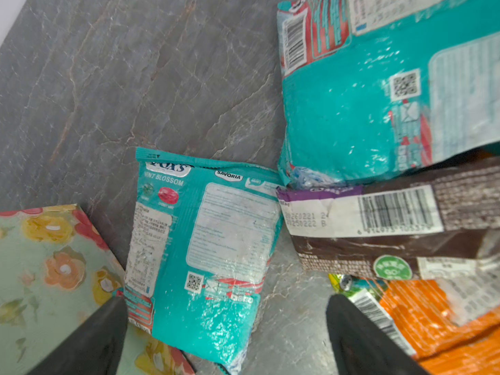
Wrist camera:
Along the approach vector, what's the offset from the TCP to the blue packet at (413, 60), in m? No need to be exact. It's 0.06 meters.
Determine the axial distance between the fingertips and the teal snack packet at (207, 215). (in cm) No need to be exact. Around 8 centimeters forward.
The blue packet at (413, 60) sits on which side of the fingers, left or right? Right.
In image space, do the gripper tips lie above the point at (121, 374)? Yes.
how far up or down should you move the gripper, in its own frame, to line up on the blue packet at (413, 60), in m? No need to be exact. The gripper should go 0.09 meters up.
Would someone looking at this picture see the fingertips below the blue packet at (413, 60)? Yes.
